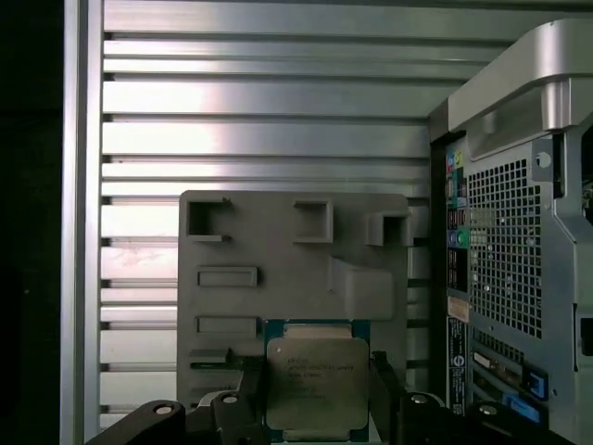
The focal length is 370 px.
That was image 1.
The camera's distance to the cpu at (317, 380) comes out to 150mm.
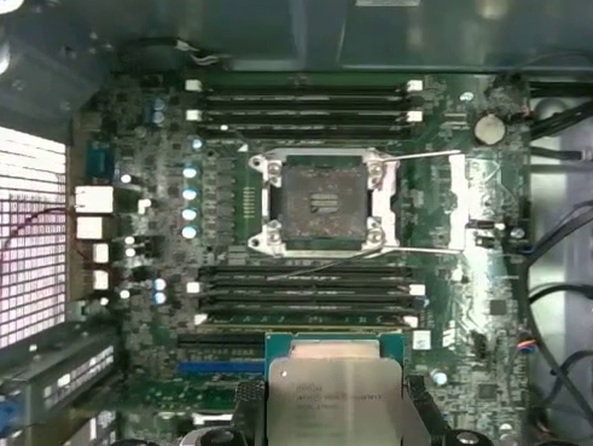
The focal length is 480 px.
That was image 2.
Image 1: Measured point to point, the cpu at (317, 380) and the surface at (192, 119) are 286mm apart.
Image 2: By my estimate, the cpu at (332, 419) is 153mm from the camera.
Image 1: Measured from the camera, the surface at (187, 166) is 355mm away.
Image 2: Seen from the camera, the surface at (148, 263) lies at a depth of 336mm.
